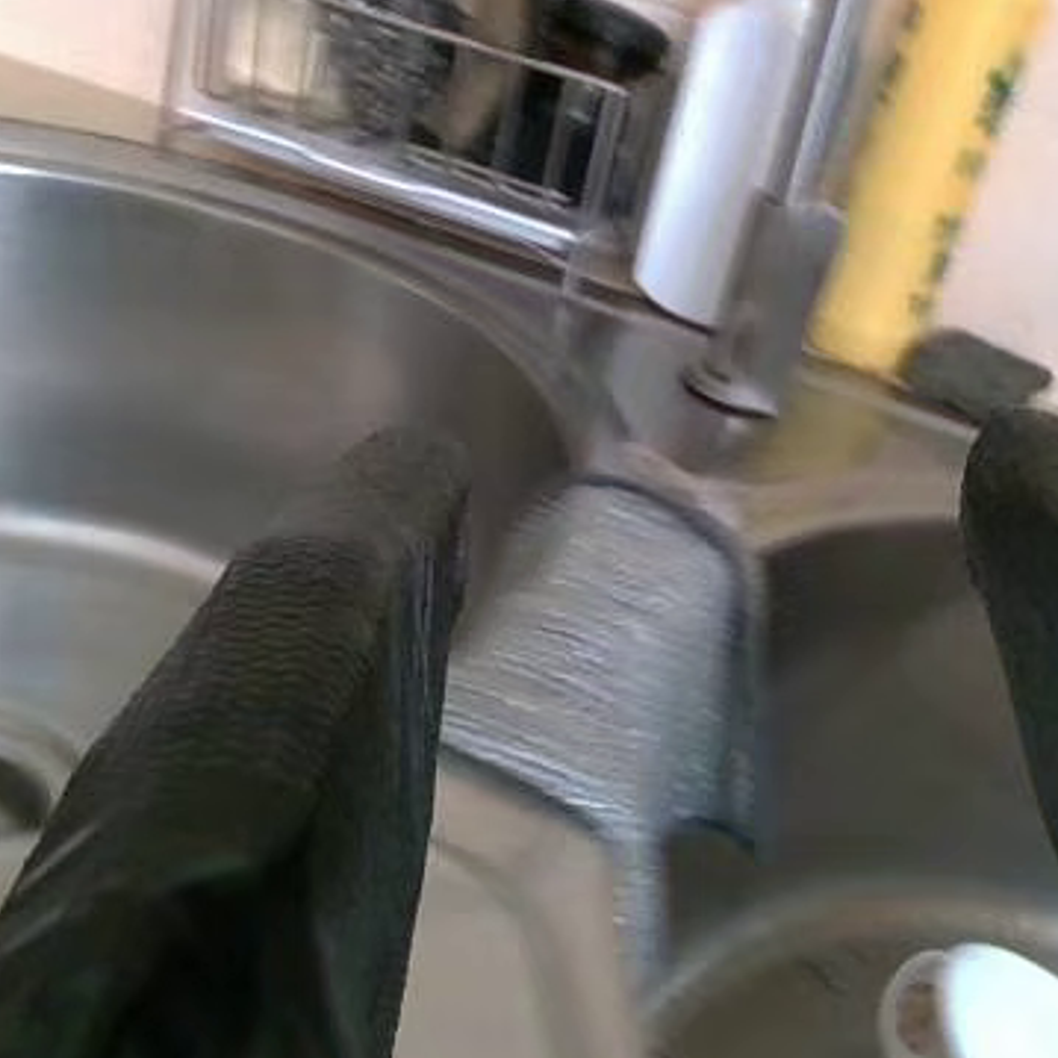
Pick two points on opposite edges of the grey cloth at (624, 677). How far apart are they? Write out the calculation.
Actual size ≈ 9.6 cm
Opposite edges: (508, 536), (749, 830)
Size in the image = sqrt((749 - 508)^2 + (830 - 536)^2) = 380 px
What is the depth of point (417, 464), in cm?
9.0
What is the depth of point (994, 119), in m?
0.445
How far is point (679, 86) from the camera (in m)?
0.468
